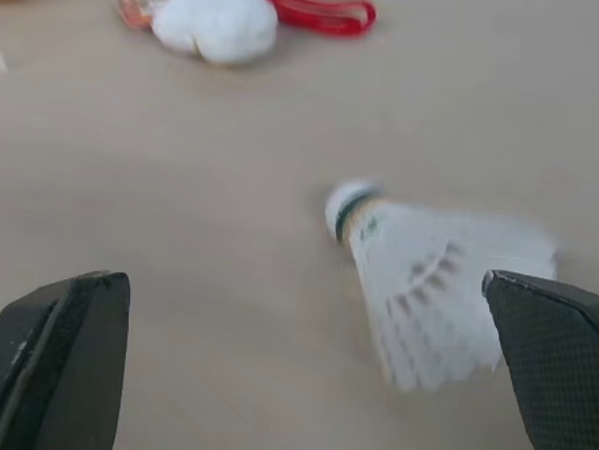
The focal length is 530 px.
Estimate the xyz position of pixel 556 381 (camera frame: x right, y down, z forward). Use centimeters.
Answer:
(3.8, 2.4, 8.2)

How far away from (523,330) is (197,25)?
0.263 metres

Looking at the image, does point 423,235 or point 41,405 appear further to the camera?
point 423,235

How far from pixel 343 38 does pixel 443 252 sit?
0.204 m

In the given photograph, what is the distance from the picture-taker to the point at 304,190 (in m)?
0.234

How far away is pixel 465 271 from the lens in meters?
0.178

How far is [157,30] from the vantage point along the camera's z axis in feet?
1.011

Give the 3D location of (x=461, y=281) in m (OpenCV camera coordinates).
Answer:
(0.052, 0.018, 0.177)

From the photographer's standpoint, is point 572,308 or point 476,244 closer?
point 572,308

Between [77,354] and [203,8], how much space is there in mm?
270

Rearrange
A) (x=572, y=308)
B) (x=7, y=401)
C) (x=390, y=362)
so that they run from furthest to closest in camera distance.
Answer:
1. (x=390, y=362)
2. (x=572, y=308)
3. (x=7, y=401)

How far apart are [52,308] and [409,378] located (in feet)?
0.412

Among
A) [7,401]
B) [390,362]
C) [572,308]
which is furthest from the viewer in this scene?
[390,362]

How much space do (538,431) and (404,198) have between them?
0.496ft

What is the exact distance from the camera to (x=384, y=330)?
17.7 cm

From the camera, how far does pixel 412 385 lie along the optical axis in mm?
167

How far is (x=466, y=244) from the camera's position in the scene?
182 millimetres

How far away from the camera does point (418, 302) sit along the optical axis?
177mm

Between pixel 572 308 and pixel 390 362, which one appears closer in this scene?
pixel 572 308

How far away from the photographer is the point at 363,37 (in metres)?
0.343

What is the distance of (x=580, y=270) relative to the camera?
20.7 cm

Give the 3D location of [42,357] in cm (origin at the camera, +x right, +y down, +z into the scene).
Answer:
(-3.1, 1.6, 6.2)

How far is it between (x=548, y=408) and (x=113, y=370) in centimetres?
6.9
